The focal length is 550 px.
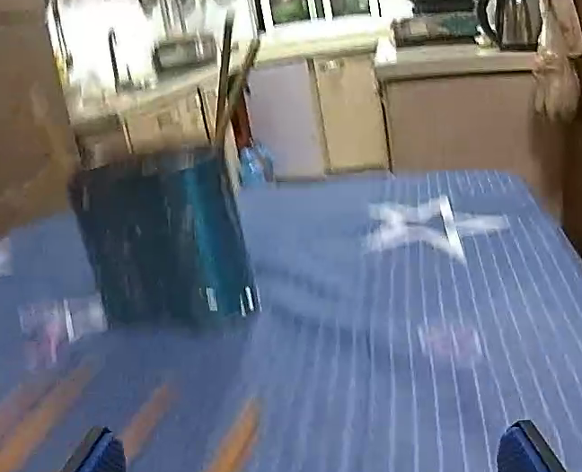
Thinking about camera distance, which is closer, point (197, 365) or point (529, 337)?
point (529, 337)

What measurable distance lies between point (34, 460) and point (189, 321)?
165 mm

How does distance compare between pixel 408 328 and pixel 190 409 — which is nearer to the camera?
pixel 190 409

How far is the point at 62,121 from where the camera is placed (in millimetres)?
1244

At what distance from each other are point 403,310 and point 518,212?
223 millimetres

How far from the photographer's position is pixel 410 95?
1488 mm

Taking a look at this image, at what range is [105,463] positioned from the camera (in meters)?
0.101

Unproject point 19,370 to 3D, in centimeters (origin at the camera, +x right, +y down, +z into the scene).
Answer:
(-23.2, 11.0, 42.1)

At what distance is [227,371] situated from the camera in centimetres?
37.2

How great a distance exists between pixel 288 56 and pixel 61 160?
75.77 inches

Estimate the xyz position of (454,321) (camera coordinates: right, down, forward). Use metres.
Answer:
(0.117, 0.061, 0.381)

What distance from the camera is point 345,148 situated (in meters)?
3.055

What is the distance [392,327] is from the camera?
0.389 metres

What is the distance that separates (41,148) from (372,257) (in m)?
0.954

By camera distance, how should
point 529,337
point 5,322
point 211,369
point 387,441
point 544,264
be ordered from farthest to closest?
1. point 5,322
2. point 544,264
3. point 211,369
4. point 529,337
5. point 387,441

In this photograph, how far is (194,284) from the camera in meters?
0.413

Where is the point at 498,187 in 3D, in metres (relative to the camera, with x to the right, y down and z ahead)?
(0.251, -0.062, 0.637)

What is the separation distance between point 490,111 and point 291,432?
4.489 ft

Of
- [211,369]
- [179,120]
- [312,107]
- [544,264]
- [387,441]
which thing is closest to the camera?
[387,441]

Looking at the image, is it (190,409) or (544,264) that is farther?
(544,264)

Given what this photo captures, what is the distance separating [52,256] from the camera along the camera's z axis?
2.241 ft

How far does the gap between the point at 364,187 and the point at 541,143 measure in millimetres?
1014

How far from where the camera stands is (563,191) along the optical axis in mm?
1513
